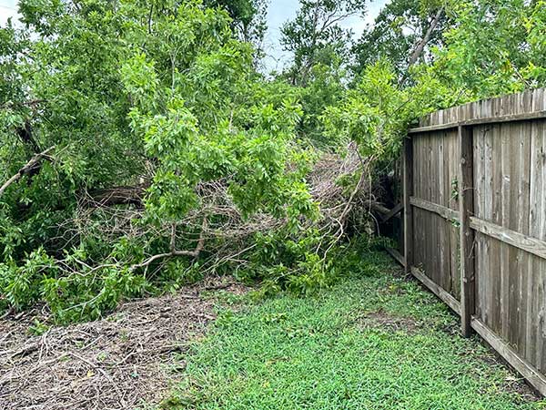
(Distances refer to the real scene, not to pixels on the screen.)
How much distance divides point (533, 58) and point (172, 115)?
350 cm

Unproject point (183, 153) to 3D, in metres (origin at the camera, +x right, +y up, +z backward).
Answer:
(-0.78, 0.45, -4.12)

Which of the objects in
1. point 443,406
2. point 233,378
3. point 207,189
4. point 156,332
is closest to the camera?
point 443,406

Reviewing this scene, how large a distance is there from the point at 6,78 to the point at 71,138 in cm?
92

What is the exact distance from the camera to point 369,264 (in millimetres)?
5852

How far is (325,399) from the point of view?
2.75 meters

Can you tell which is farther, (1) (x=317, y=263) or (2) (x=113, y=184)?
(2) (x=113, y=184)

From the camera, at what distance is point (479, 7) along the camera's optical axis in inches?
179

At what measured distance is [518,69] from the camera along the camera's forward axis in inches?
199

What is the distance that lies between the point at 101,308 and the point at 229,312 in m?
1.30

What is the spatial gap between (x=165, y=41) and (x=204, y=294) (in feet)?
9.77

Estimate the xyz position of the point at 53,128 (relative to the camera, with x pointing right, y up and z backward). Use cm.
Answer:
(-266, 93, -575)

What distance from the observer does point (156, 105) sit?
4805mm

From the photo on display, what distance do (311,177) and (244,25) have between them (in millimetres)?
8073

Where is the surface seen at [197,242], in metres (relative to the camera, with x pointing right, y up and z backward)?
(-0.95, -0.48, -6.00)

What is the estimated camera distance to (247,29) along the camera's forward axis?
528 inches

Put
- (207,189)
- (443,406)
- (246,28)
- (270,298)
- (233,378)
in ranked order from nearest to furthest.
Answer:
1. (443,406)
2. (233,378)
3. (270,298)
4. (207,189)
5. (246,28)

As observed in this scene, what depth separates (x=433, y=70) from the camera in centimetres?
642

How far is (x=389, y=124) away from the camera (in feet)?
17.3

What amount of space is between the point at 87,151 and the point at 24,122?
74 centimetres

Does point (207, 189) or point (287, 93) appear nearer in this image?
point (207, 189)

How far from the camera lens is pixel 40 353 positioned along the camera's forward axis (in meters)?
3.69

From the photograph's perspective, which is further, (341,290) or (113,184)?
(113,184)
